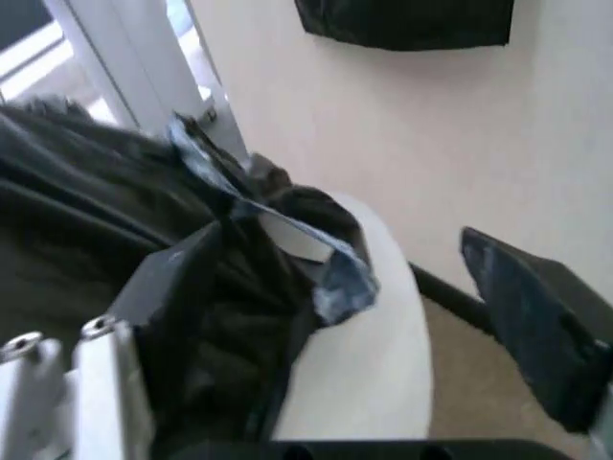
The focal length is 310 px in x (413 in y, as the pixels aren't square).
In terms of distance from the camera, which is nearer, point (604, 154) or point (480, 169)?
point (604, 154)

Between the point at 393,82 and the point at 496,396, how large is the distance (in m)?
0.40

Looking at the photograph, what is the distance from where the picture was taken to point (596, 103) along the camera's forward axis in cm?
27.0

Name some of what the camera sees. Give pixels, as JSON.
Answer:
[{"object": "cream-white trash bin", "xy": [383, 364]}]

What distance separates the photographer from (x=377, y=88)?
45.2cm

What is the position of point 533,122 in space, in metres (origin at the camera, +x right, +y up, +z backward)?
(0.238, 0.085, -0.316)

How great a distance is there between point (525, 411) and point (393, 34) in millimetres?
459

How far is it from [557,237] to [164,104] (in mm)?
1360

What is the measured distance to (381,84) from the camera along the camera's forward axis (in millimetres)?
444

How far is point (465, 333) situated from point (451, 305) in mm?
43

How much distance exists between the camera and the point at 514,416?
471 mm

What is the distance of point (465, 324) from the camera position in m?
0.57

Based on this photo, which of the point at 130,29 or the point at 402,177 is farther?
the point at 130,29

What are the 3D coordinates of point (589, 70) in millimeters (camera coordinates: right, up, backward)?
(245, 104, -262)

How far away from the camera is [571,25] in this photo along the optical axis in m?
0.26

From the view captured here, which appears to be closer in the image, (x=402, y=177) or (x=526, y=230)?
(x=526, y=230)

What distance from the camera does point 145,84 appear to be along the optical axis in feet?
4.08

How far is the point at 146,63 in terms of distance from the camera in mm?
1226
